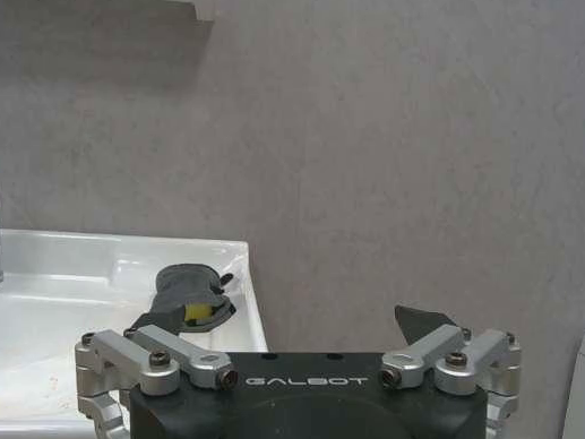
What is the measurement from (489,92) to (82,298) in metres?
0.77

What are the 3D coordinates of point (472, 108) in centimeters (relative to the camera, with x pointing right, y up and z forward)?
(32.5, 20.3, 80.8)

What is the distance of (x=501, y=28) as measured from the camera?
79.2cm

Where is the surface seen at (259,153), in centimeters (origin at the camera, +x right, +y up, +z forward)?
(-5.8, 11.5, 76.3)

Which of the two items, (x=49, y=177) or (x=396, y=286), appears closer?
(x=49, y=177)

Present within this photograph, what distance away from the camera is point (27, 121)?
68.4cm

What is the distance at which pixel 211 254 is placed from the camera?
734 millimetres

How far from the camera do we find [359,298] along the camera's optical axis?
840mm

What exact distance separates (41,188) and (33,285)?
0.536ft

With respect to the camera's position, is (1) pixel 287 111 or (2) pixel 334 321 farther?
(2) pixel 334 321

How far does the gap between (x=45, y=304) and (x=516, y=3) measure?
926mm

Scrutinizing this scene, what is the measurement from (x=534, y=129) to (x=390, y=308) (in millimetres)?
429

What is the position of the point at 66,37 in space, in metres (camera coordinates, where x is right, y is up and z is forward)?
(-0.362, 0.291, 0.674)

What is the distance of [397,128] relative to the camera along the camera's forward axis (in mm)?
793

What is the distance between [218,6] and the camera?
2.321 feet

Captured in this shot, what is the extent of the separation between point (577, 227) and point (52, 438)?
3.073 ft

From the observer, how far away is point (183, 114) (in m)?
0.73

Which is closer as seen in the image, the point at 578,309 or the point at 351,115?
the point at 351,115

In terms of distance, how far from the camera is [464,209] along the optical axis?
0.84 metres

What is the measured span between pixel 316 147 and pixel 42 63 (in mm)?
470

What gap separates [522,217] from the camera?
2.817 ft
